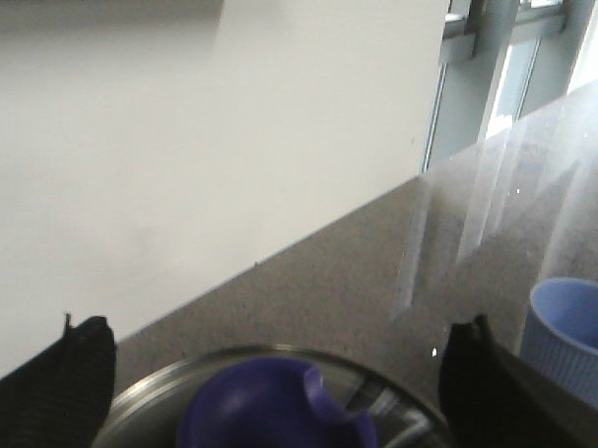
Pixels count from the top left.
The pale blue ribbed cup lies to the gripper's right.
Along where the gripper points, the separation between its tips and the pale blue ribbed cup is 187 mm.
